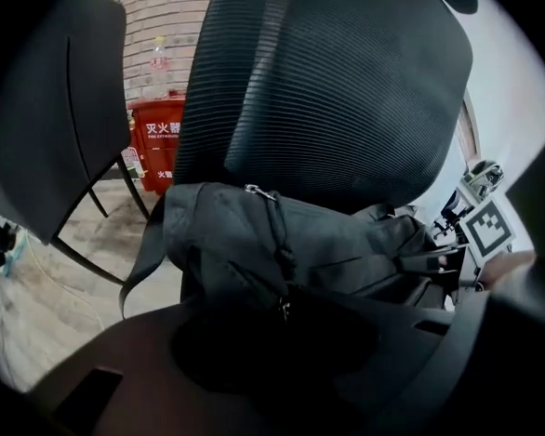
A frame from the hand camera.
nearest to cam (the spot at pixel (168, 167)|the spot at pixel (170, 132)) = the spot at pixel (170, 132)
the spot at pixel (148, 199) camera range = 64.9 cm
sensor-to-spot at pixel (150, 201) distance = 64.5 cm
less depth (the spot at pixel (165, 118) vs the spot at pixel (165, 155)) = the spot at pixel (165, 118)
